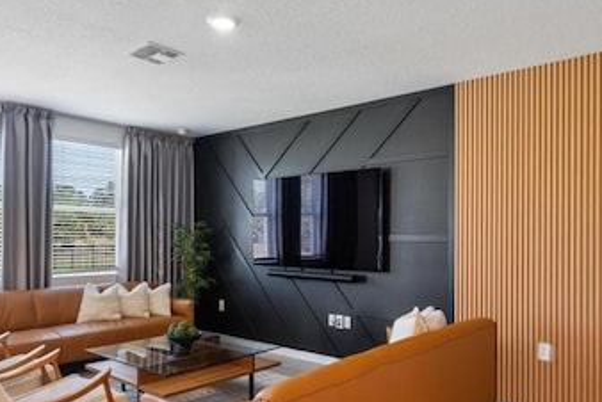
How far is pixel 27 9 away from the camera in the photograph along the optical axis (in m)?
2.99

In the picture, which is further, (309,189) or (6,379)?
(309,189)

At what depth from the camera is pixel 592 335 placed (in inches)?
138

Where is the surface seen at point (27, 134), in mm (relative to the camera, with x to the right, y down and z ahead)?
(-2728, -646, 5108)

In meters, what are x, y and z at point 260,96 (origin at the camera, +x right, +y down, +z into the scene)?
(-0.37, -0.95, 4.82)

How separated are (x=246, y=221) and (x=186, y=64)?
2.43 meters

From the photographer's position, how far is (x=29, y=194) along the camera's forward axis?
16.6 feet

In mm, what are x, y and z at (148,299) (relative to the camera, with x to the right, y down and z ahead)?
(-1654, 1091, 5395)

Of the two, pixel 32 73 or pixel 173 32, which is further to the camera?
pixel 32 73

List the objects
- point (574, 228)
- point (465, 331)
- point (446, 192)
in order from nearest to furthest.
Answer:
point (465, 331), point (574, 228), point (446, 192)

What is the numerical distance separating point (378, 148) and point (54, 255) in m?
3.61

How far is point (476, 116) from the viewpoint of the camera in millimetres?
4190

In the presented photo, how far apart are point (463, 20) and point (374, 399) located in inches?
90.3

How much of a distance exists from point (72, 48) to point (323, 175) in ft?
8.14

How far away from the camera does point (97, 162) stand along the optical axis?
588 cm

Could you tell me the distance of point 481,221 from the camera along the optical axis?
4102 mm

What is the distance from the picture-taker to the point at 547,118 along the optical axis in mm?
3822

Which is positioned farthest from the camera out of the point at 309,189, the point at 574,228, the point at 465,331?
the point at 309,189

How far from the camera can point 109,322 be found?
493 centimetres

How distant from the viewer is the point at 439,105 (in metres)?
4.48

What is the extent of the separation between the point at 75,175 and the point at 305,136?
8.52 ft

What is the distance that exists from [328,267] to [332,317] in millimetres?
522

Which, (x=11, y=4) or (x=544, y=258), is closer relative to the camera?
(x=11, y=4)
